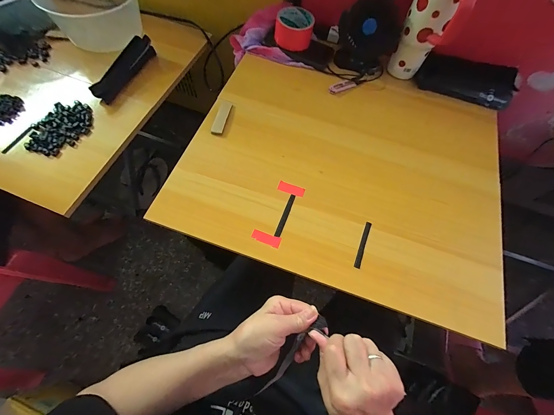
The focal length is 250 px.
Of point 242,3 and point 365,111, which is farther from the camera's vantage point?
point 242,3

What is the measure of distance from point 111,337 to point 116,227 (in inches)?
16.11

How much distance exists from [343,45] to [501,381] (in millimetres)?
996

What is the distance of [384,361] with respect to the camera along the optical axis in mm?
279

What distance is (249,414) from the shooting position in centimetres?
33.4

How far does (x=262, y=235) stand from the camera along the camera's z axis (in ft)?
1.391

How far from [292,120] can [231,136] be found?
0.451 feet

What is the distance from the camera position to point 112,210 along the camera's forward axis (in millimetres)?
1020

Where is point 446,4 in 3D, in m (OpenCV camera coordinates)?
(0.306, -0.367, 0.457)

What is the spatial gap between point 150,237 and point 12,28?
27.80 inches

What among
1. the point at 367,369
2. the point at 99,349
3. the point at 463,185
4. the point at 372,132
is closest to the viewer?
the point at 367,369

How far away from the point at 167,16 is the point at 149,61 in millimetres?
177

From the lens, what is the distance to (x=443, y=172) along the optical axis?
0.491 metres

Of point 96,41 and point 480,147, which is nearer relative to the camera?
point 480,147

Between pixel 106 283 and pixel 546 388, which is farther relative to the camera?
pixel 106 283

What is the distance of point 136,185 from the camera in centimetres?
107.8

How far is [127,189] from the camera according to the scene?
3.471ft

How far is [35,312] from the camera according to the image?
886mm

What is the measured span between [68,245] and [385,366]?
1.087 m

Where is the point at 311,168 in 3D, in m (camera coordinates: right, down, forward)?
(0.074, -0.083, 0.538)

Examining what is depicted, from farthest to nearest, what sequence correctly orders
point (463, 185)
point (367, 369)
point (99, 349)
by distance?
point (99, 349) → point (463, 185) → point (367, 369)

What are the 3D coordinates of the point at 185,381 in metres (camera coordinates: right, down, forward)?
(-0.108, 0.206, 0.299)

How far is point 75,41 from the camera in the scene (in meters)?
0.679
